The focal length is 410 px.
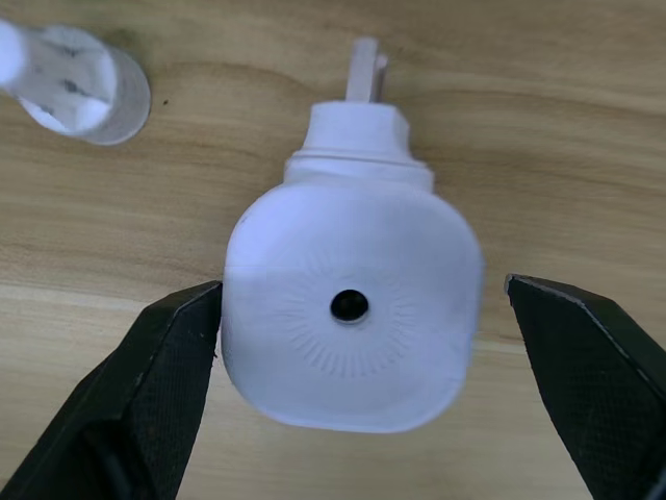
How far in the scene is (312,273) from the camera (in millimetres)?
85

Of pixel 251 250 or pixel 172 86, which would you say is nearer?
pixel 251 250

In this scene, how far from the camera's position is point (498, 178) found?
0.403ft

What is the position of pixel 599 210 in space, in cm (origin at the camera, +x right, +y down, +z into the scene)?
(8.4, -1.1, 12.6)

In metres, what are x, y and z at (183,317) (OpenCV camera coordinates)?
(-0.029, 0.013, 0.078)

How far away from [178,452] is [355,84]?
0.091 metres

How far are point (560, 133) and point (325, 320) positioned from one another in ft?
0.308

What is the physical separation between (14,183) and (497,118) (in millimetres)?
148

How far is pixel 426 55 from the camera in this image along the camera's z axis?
0.383 ft

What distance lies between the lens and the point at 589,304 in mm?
73

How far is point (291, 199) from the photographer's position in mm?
85

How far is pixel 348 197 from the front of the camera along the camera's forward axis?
0.273 feet

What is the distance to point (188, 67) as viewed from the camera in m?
0.117

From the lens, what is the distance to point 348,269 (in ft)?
0.279

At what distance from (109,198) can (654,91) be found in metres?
0.169

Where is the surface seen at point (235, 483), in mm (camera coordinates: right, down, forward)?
(-34, 82, 139)

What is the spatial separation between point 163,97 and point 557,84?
117mm

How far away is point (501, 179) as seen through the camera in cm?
12.3

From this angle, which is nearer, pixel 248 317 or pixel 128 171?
pixel 248 317

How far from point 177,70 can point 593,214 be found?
0.439ft
